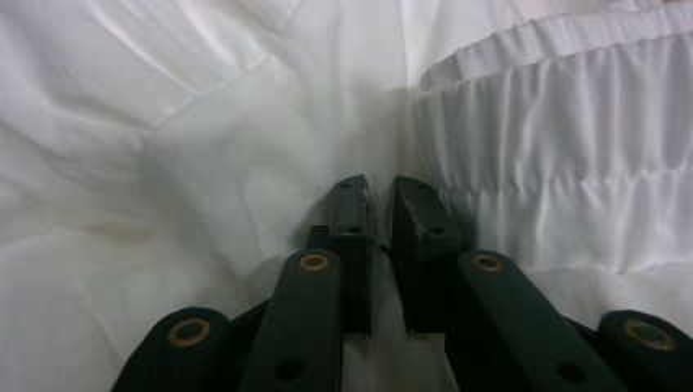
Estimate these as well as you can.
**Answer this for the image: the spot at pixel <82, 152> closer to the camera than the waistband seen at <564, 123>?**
No.

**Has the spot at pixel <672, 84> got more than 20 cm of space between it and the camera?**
No.

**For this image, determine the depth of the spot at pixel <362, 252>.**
The depth is 8.2 cm.

